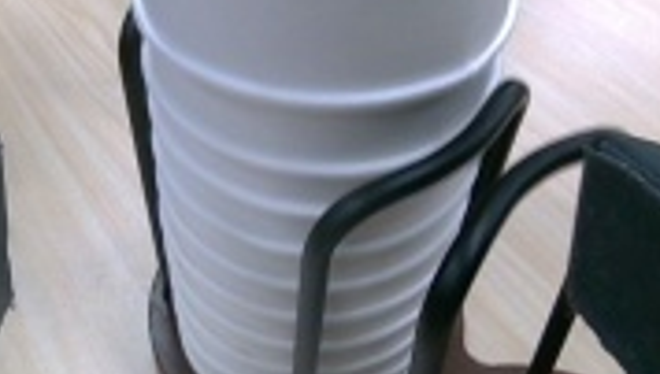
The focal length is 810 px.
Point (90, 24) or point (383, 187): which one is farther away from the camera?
Point (90, 24) is the more distant one.
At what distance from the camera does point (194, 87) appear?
That's 6.7 in.
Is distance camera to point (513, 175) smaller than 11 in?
Yes
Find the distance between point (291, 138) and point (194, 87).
Straight line: 0.9 in.
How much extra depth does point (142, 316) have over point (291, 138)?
by 4.8 in
